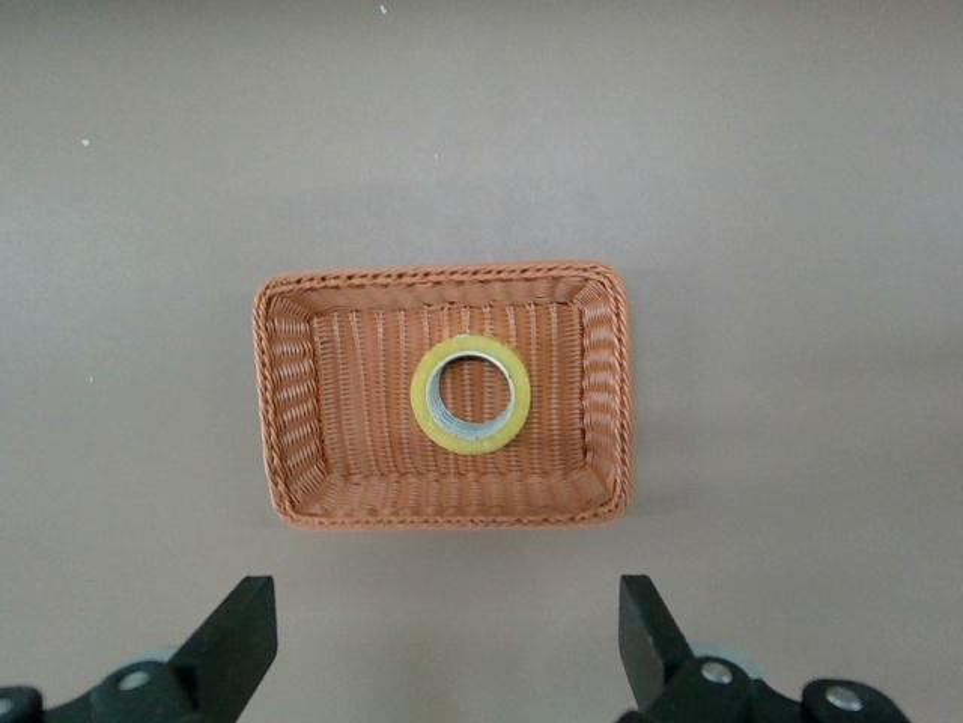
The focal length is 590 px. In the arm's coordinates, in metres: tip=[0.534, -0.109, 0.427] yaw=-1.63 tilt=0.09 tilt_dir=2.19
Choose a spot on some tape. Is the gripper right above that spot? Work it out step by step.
Tape: pixel (467, 437)
Going straight down, the gripper lands at: (503, 373)
Gap right in the picture ≈ -0.036 m
Gap up in the picture ≈ -0.063 m
Picture right, in the arm's axes = (cos(yaw), sin(yaw)) = (cos(-1.63), sin(-1.63)) = (-0.059, -0.998)
Picture up, in the arm's axes = (-sin(yaw), cos(yaw)) = (0.998, -0.059)
Move = gap right * picture right + gap up * picture up = -0.036 * (-0.059, -0.998) + (-0.063) * (0.998, -0.059) = (-0.061, 0.040) m
New position = tip + move = (0.534, -0.109) + (-0.061, 0.040) = (0.473, -0.069) m
Distance to move = sqrt((-0.061)^2 + 0.040^2) = 0.073 m
Lined up (within 0.02 m)? 0.073 >= 0.02, so no
